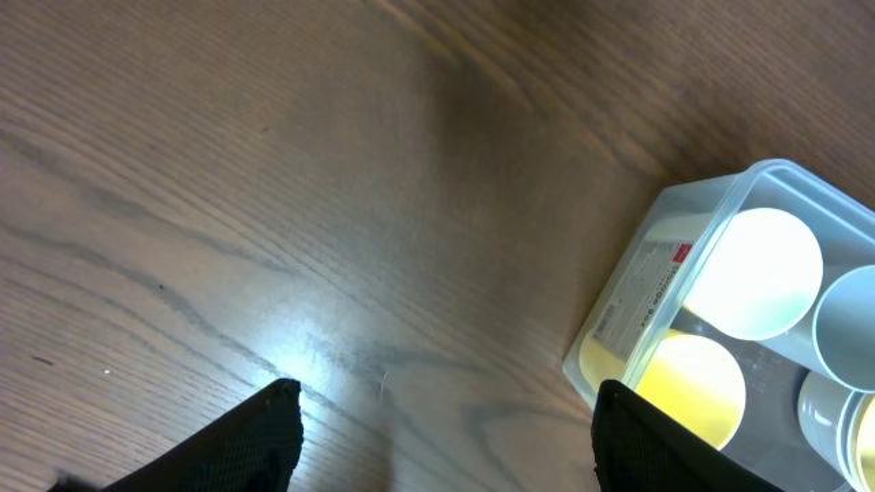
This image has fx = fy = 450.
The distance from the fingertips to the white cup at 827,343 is 288 millimetres.
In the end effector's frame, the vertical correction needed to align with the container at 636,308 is 80 millimetres down.
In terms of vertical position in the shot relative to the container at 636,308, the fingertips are further down.
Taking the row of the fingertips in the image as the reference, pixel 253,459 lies below it.
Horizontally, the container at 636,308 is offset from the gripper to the right.
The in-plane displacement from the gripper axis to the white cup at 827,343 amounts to 232 millimetres to the right and 96 millimetres down.
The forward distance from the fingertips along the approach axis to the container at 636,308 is 156 millimetres.
